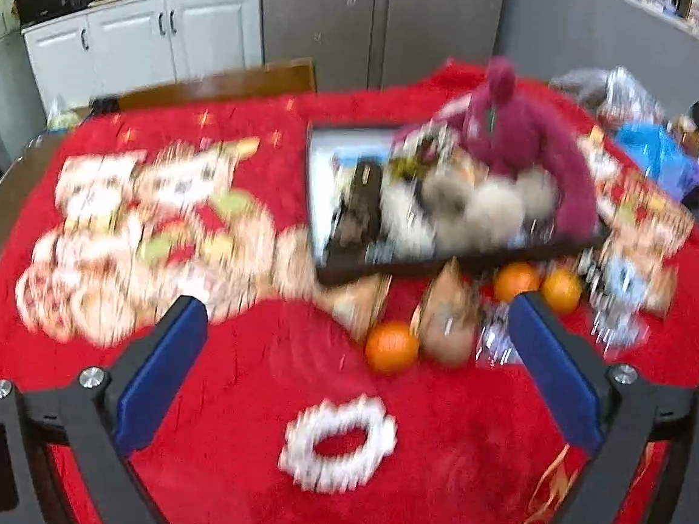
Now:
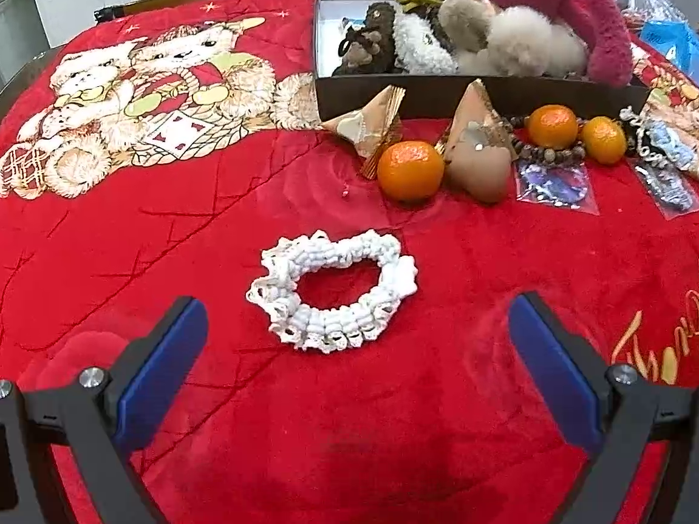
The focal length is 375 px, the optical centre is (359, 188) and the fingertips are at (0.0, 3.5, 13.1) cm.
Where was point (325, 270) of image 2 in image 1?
[330, 437]
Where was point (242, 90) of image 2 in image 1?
[244, 244]
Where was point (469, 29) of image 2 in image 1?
[448, 203]
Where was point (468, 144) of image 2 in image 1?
[439, 326]
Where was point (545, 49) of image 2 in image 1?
[514, 222]
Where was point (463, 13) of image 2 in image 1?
[443, 192]
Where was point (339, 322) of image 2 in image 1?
[341, 472]
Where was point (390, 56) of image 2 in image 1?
[376, 218]
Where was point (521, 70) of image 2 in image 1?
[492, 247]
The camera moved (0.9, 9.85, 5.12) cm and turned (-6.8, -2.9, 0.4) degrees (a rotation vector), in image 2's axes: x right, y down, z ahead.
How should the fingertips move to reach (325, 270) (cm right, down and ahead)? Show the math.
In image 1: (330, 437)
Lens distortion: too large to triangulate
Estimated depth ≈ 18.6 cm
Right of the camera = (x − centre x) × depth / focal length = (325 − 359) × 18.6 / 375 = -1.7 cm
Down from the camera = (y − centre y) × depth / focal length = (270 − 188) × 18.6 / 375 = 4.1 cm
Offset = (right, down, depth) − fingertips = (-1.7, 4.1, 18.6) − (0.0, 3.5, 13.1) = (-1.7, 0.6, 5.5) cm
Is that point where the fingertips would close? no
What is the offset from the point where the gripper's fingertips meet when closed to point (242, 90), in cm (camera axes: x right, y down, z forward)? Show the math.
In image 1: (244, 244)
Lens distortion: too large to triangulate
Estimated depth ≈ 30.5 cm
Right of the camera ≈ -10.1 cm
Down from the camera ≈ -8.5 cm
Offset = (right, down, depth) − fingertips = (-10.1, -8.5, 30.5) − (0.0, 3.5, 13.1) = (-10.1, -12.0, 17.4) cm
Is that point where the fingertips would close? no
